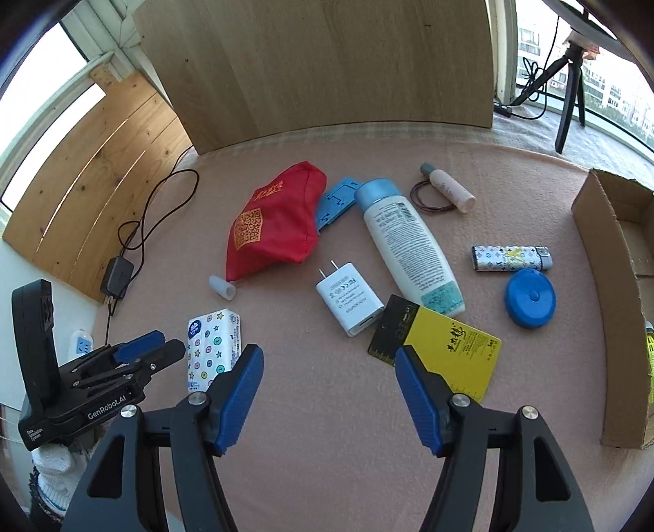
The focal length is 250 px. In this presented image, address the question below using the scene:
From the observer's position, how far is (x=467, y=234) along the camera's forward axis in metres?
0.202

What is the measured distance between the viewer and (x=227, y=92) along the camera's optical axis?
0.308 m

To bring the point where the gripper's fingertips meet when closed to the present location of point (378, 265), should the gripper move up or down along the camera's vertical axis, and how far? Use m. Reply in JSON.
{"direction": "up", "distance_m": 0.052}

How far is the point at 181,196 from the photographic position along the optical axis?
38.0 cm

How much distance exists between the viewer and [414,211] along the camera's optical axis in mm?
202

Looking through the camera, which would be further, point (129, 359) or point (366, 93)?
point (366, 93)

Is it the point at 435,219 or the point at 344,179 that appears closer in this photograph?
the point at 435,219

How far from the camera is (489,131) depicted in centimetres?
25.2

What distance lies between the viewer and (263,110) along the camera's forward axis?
13.18 inches

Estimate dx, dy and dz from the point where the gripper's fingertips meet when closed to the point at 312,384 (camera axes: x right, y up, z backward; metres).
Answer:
(-0.014, -0.043, -0.060)

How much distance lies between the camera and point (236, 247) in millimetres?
223

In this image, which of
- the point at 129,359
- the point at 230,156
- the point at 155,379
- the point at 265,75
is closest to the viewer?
the point at 129,359

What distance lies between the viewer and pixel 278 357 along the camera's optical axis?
207 millimetres

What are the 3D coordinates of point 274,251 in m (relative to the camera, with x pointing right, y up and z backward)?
(-0.044, 0.026, -0.202)

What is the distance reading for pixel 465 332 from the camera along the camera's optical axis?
0.507 feet

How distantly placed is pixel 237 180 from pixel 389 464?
39.1 cm

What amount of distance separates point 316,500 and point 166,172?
630mm

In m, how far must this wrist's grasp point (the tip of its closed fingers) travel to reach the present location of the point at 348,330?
0.051

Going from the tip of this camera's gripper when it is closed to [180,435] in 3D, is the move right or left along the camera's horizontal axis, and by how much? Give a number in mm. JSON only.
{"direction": "left", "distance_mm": 43}

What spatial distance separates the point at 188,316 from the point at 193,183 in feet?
0.875

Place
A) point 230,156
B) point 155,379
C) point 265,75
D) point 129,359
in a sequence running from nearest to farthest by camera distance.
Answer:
point 129,359
point 155,379
point 265,75
point 230,156

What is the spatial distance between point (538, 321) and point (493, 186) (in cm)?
15.2

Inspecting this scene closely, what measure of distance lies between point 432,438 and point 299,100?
41.7 cm

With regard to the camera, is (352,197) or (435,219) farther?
(352,197)

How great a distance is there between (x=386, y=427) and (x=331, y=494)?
72 mm

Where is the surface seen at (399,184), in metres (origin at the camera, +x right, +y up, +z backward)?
(0.076, 0.106, -0.247)

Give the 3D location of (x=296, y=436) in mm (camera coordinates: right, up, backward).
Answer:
(-25, -122, -174)
